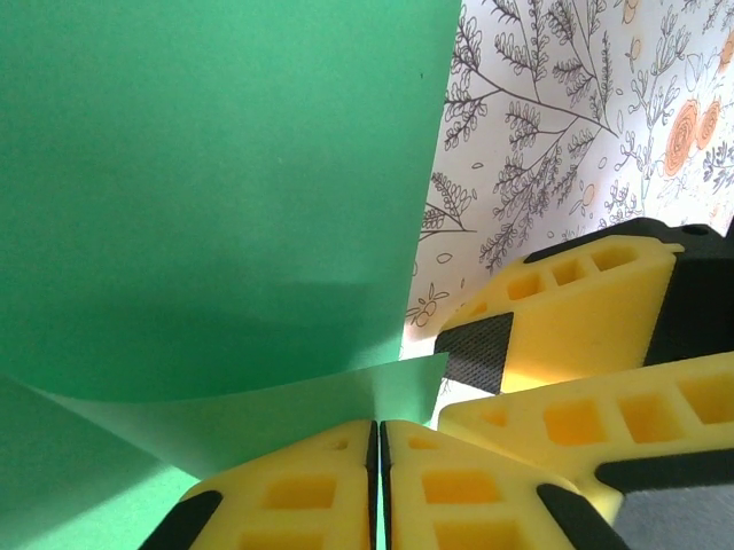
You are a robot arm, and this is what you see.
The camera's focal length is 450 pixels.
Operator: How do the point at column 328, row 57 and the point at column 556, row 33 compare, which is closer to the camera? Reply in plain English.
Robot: I'd say the point at column 328, row 57.
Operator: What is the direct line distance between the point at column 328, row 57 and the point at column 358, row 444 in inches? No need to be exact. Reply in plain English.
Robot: My estimate is 3 in.
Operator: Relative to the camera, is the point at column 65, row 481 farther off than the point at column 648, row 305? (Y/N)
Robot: N
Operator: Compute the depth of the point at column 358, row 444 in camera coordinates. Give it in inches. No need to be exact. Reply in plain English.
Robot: 3 in.
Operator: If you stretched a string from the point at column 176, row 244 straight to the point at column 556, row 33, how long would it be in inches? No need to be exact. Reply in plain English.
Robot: Somewhere around 5 in.
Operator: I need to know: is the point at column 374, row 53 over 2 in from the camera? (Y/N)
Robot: Y
